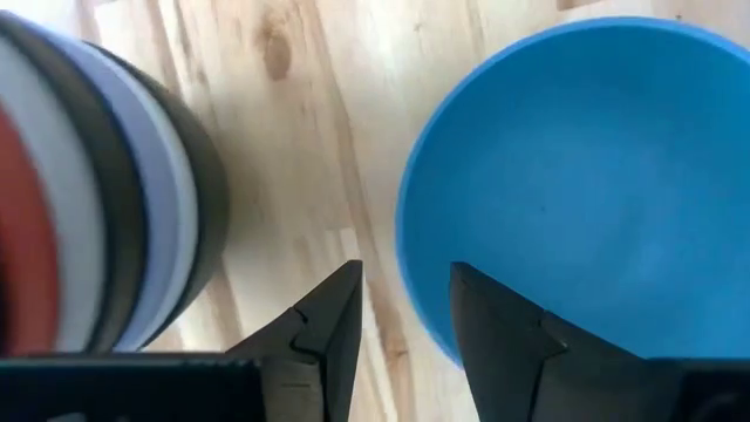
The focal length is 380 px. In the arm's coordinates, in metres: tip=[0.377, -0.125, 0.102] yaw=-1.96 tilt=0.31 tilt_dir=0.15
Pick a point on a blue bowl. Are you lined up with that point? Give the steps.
Blue bowl: at (577, 181)
Going straight down, the gripper lands at: (422, 249)
Offset right in the image ≈ 0.078 m
Offset up in the image ≈ 0.029 m
Image right, in the arm's axes = (cos(yaw), sin(yaw)) = (cos(-1.96), sin(-1.96)) = (-0.379, -0.925)
Image up, in the arm's axes = (-sin(yaw), cos(yaw)) = (0.925, -0.379)
Move = offset right × image right + offset up × image up = 0.078 × (-0.379, -0.925) + 0.029 × (0.925, -0.379) = (-0.003, -0.083) m
New position = tip + move = (0.377, -0.125) + (-0.003, -0.083) = (0.374, -0.208) m
Distance to move = √((-0.003)² + (-0.083)²) = 0.083 m
Lined up (within 0.02 m)? 0.083 ≥ 0.02, so no
